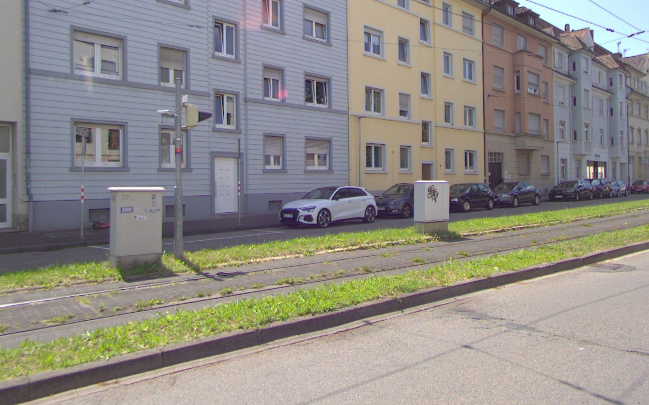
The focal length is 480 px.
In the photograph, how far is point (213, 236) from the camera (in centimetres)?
1348

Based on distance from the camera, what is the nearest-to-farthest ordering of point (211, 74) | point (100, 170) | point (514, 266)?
1. point (514, 266)
2. point (100, 170)
3. point (211, 74)

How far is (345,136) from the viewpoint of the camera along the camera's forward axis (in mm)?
24314

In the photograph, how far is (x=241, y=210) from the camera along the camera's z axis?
19.8 m

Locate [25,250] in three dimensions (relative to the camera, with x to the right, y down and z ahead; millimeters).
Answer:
(-7599, 1183, 11942)

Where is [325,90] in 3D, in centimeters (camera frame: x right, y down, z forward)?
(6, -538, 2343)

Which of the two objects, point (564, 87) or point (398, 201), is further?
point (564, 87)

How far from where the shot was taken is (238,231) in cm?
1520

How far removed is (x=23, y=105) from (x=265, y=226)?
844cm

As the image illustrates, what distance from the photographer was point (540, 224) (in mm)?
16399

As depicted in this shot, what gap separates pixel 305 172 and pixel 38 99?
11.5 meters

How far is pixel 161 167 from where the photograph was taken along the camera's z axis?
17255mm

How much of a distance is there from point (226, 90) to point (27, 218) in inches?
344

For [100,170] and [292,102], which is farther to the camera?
[292,102]

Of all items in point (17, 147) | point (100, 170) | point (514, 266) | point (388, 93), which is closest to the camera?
point (514, 266)

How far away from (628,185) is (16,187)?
178 ft

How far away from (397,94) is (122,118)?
53.7ft

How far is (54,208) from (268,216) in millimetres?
7617

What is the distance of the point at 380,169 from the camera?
86.4 feet

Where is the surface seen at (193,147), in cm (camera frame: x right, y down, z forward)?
(-506, -204, 1821)

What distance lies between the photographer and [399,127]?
27606 millimetres

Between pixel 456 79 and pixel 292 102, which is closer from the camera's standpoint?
pixel 292 102

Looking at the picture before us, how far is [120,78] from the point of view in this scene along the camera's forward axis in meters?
16.1
